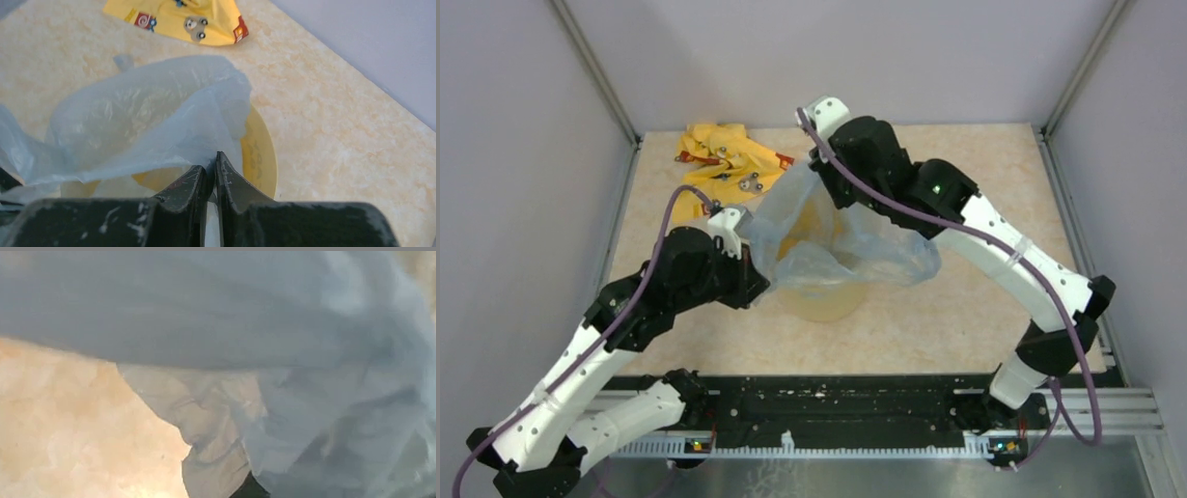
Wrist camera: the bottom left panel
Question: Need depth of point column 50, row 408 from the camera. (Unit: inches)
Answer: 14.8 in

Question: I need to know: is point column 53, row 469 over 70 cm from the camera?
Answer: No

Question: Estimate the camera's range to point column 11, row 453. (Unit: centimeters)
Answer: 36.8 cm

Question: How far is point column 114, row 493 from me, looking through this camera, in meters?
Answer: 0.380 m

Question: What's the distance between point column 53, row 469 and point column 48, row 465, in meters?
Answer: 0.004 m

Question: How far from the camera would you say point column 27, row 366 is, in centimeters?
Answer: 37.4 cm

